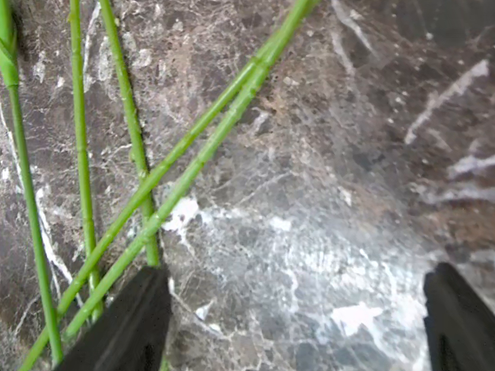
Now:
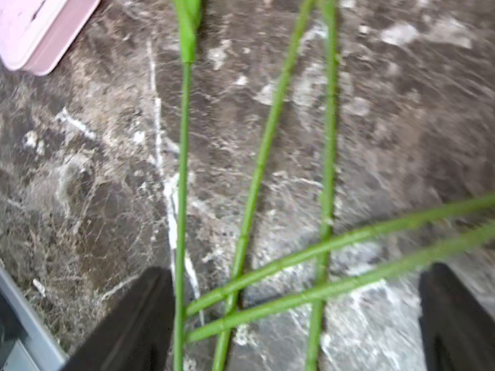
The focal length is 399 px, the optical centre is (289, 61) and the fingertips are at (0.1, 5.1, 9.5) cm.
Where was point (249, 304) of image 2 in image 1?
[111, 279]
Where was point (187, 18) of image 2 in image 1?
[1, 46]
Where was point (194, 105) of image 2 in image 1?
[34, 123]
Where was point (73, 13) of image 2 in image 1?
out of view
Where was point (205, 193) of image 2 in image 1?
[60, 198]
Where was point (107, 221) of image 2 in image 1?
[2, 262]
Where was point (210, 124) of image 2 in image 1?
[49, 134]
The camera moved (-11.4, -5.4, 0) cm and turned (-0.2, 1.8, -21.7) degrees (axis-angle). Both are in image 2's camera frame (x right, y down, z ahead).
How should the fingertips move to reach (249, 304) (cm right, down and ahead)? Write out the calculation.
In image 1: (111, 279)
Lens distortion: small
With the camera's turn undone = (111, 279) rotated by (0.2, -1.8, 21.7) degrees = (27, 196)
Parallax in x = 27 - 249 = -222 px
Pixels from centre = 27 - 289 = -262 px
Depth = (focal length * move right - pixels from centre * move ahead) / parallax = (399 * (-11.4) - (-262) * 0) / (-222) = (-4548.6 - 0) / (-222) = -4548.6 / (-222) = 20.5 cm
Right of the camera ≈ -2.0 cm
Down from the camera ≈ 11.6 cm
From the fingertips = (right, down, depth) - fingertips = (-2.0, 11.6, 20.5) - (0.1, 5.1, 9.5) = (-2.1, 6.5, 11.0) cm
Would closing now pinch that exact spot? no
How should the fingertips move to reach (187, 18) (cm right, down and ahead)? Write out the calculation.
In image 1: (1, 46)
Lens distortion: small
With the camera's turn undone = (1, 46) rotated by (0.2, -1.8, 21.7) degrees = (9, -66)
Parallax in x = 9 - 187 = -178 px
Pixels from centre = 9 - 289 = -280 px
Depth = (focal length * move right - pixels from centre * move ahead) / parallax = (399 * (-11.4) - (-280) * 0) / (-178) = (-4548.6 - 0) / (-178) = -4548.6 / (-178) = 25.6 cm
Right of the camera ≈ -6.5 cm
Down from the camera ≈ -2.6 cm
From the fingertips = (right, down, depth) - fingertips = (-6.5, -2.6, 25.6) - (0.1, 5.1, 9.5) = (-6.6, -7.7, 16.1) cm
Would closing now pinch that exact spot? no
